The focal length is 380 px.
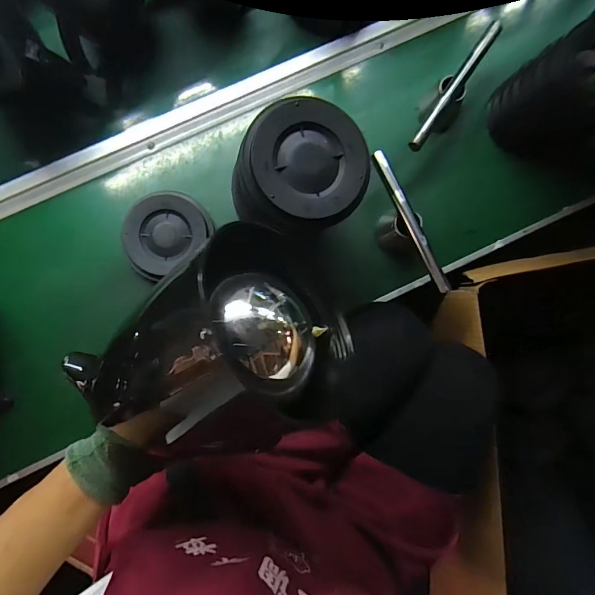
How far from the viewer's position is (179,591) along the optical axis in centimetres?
23.5

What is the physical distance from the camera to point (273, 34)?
0.574 metres

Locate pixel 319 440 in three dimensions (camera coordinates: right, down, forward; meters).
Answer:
(0.027, 0.174, 0.467)

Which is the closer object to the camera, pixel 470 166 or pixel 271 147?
pixel 271 147

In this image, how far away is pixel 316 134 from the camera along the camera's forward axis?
0.358 meters

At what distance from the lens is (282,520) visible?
0.411m

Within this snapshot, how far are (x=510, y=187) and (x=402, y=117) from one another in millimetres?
193

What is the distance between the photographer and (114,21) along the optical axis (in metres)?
0.492

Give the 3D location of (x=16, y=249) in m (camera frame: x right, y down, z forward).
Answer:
(-0.391, -0.067, 0.531)

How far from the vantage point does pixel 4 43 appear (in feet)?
1.434

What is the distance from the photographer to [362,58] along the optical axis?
556 millimetres

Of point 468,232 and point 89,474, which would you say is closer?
point 89,474

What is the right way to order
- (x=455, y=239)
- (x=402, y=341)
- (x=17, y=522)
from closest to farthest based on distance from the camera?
1. (x=17, y=522)
2. (x=402, y=341)
3. (x=455, y=239)

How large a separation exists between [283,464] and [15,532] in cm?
25.0

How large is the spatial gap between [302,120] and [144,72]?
13.77 inches

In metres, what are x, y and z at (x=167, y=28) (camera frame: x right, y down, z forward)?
(-0.183, -0.380, 0.537)

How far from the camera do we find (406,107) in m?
0.554

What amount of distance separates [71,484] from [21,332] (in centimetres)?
31.7

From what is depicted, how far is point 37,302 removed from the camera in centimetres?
53.5

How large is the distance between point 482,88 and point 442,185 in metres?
0.163

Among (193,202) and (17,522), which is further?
(193,202)

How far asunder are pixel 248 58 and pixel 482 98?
1.182 feet

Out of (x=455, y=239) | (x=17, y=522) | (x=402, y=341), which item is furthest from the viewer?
(x=455, y=239)
